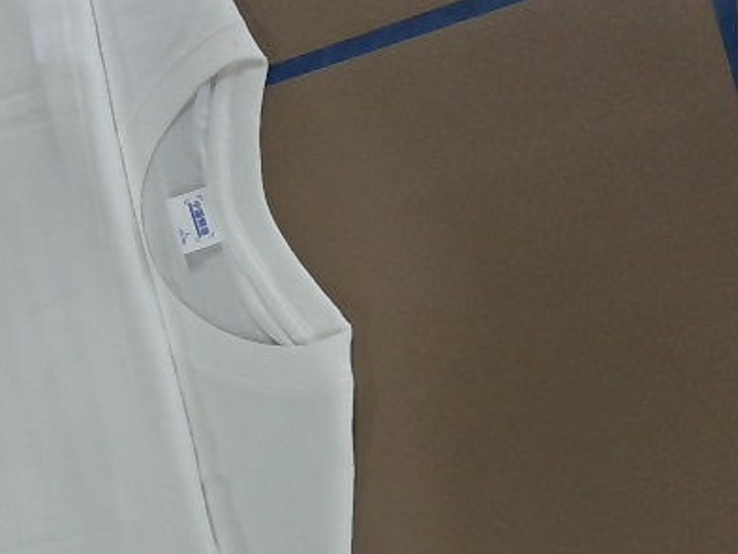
depth from camera for the surface at column 620, row 415
Answer:
Looks like 0.394 meters.
Is the surface at column 198, row 151 less than 0.9 meters from the camera?
Answer:
Yes.
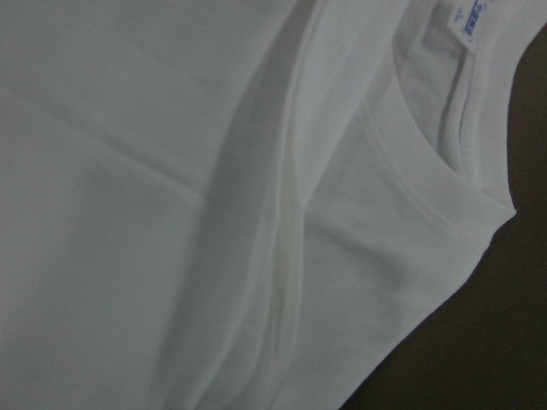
depth from camera for the surface at column 76, row 17
Answer:
Looks like 0.164 meters.
Is the surface at column 485, row 190 less than 0.09 meters from the camera?
Answer:
No.
